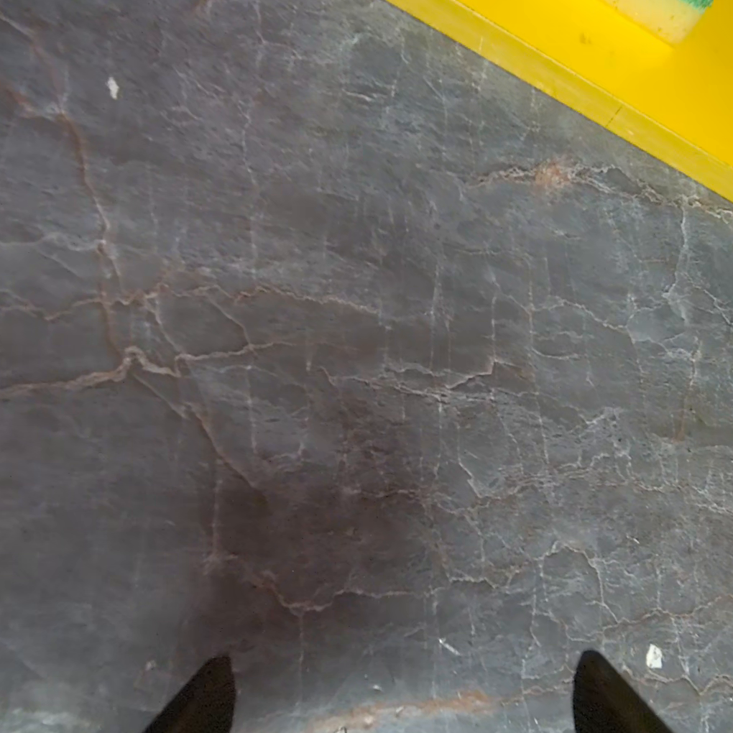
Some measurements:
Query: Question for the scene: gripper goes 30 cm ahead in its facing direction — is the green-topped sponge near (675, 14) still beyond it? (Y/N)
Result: N
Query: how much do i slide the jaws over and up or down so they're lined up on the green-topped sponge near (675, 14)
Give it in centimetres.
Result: Move 10.2 cm to the right and 12.7 cm up to align with the green-topped sponge near (675, 14).
